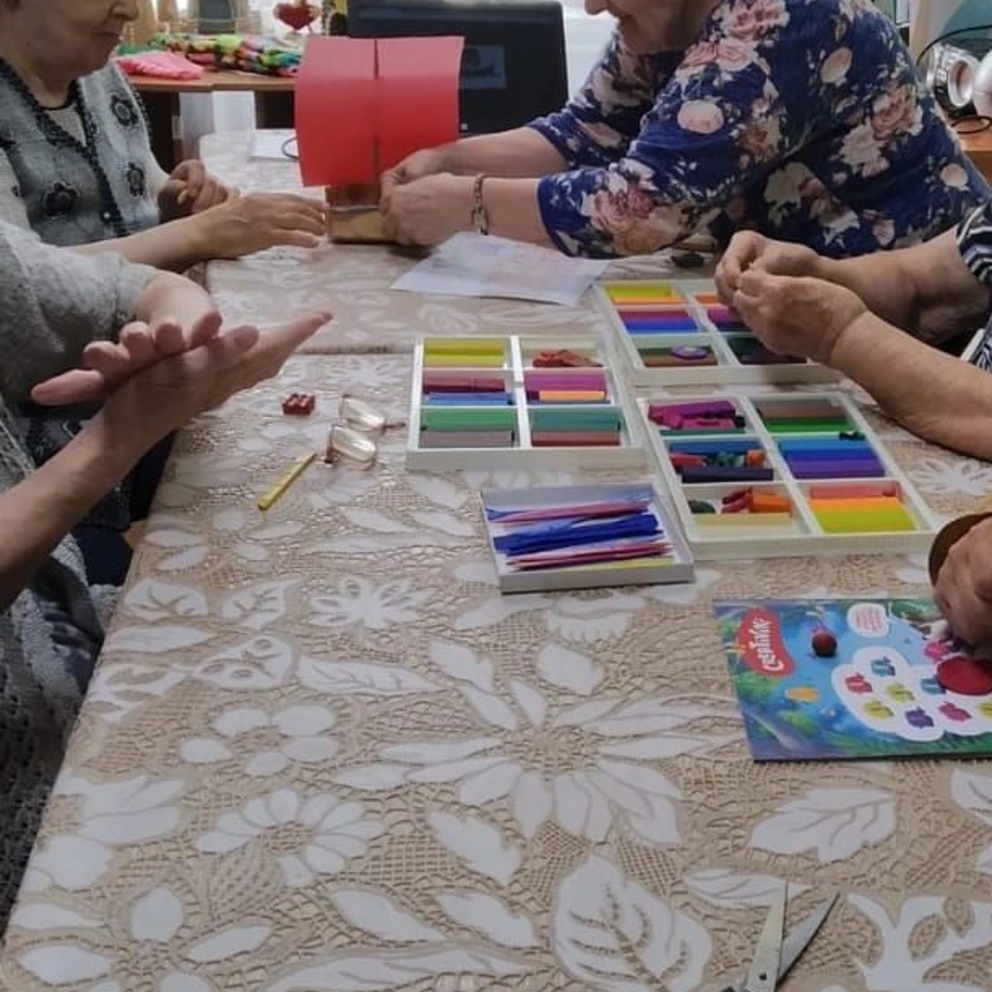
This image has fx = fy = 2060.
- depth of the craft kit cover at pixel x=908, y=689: 135.2 cm
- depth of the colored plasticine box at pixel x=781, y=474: 158.8 cm
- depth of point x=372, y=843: 122.1 cm
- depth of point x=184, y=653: 136.2 cm
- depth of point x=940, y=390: 167.4 cm
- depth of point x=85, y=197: 211.9 cm
